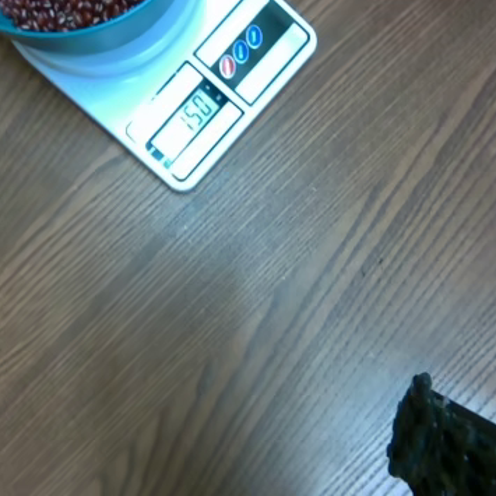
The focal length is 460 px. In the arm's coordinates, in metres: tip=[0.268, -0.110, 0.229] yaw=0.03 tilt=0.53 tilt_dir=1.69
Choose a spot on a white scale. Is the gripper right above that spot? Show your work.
White scale: at (176, 90)
Spot straight below the gripper: (200, 314)
Error right in the image ≈ -0.017 m
Error up in the image ≈ 0.159 m
Image right, in the arm's axes = (cos(yaw), sin(yaw)) = (cos(0.03), sin(0.03)) = (1.000, 0.030)
Image up, in the arm's axes = (-sin(yaw), cos(yaw)) = (-0.030, 1.000)
Move = error right × image right + error up × image up = -0.017 × (1.000, 0.030) + 0.159 × (-0.030, 1.000) = (-0.022, 0.158) m
Target = tip + move = (0.268, -0.110) + (-0.022, 0.158) = (0.246, 0.048) m
Length of the move = √((-0.022)² + 0.158²) = 0.160 m
Lined up (within 0.02 m)? 0.160 ≥ 0.02, so no
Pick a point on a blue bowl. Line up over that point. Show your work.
Blue bowl: at (80, 46)
Spot straight below the gripper: (200, 314)
Error right in the image ≈ -0.074 m
Error up in the image ≈ 0.167 m
Image right, in the arm's axes = (cos(yaw), sin(yaw)) = (cos(0.03), sin(0.03)) = (1.000, 0.030)
Image up, in the arm's axes = (-sin(yaw), cos(yaw)) = (-0.030, 1.000)
Move = error right × image right + error up × image up = -0.074 × (1.000, 0.030) + 0.167 × (-0.030, 1.000) = (-0.079, 0.165) m
Target = tip + move = (0.268, -0.110) + (-0.079, 0.165) = (0.189, 0.055) m
Length of the move = √((-0.079)² + 0.165²) = 0.183 m
Lined up before moving (within 0.02 m)? 0.183 ≥ 0.02, so no
